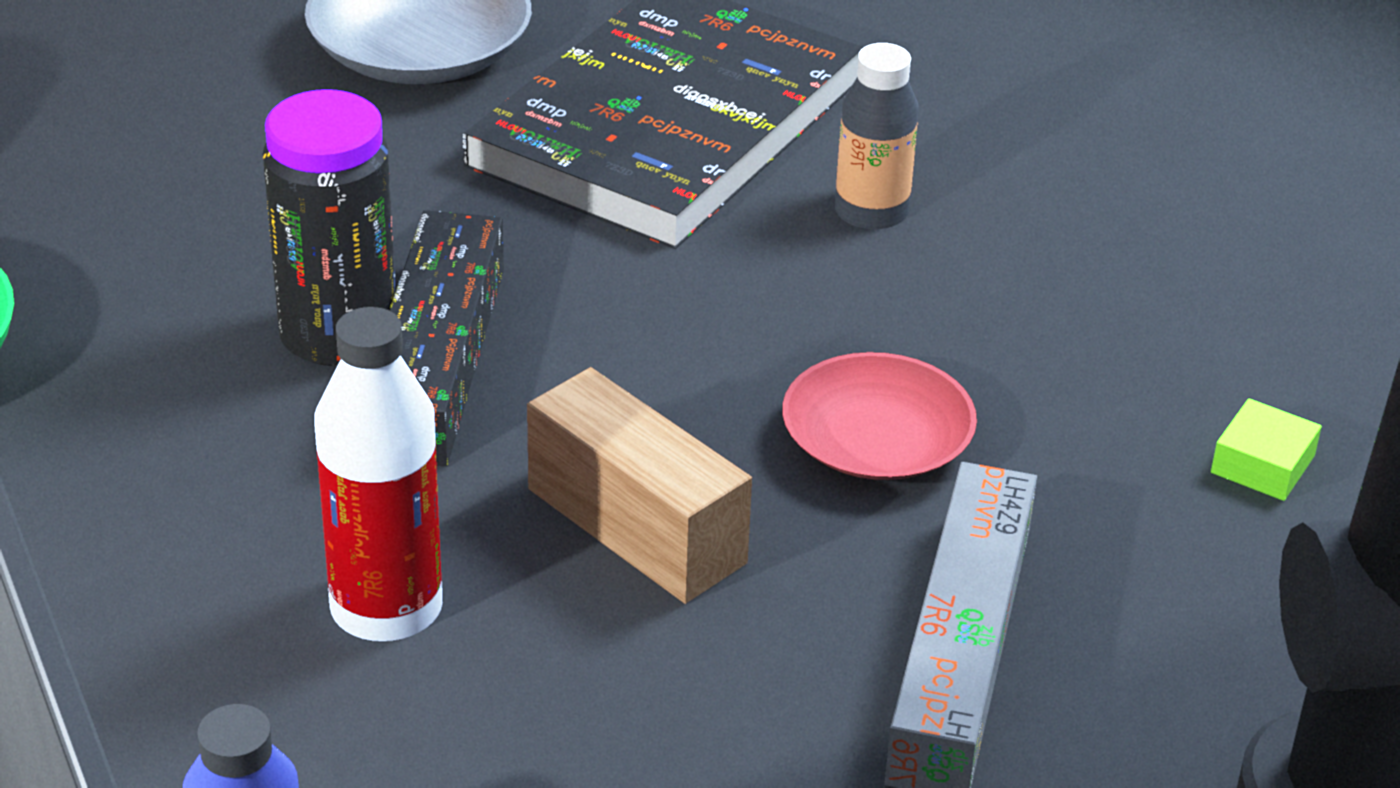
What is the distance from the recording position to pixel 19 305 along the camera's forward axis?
59.40 inches

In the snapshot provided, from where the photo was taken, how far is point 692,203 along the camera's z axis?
5.149 feet

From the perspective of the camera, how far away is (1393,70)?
1746mm

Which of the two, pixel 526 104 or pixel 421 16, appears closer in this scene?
pixel 526 104

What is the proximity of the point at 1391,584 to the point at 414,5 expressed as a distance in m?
0.882

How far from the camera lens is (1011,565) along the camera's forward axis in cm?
130.5

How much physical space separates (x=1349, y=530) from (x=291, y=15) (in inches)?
35.39

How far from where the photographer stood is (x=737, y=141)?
1614 mm

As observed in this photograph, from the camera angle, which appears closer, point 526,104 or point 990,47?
point 526,104

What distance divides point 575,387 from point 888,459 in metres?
0.176

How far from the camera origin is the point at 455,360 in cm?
141.9

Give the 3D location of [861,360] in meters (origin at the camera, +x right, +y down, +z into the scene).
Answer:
(0.089, -0.018, 1.462)

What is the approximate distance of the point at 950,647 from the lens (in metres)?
1.259

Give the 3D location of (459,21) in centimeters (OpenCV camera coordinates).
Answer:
(-15.9, -24.6, 175.2)

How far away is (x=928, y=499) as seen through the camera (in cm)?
140.2

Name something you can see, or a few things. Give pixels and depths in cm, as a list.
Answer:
- box (961, 631): 126.8 cm
- block (639, 484): 131.6 cm

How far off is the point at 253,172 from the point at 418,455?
0.430 m

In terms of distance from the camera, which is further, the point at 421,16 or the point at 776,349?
the point at 421,16
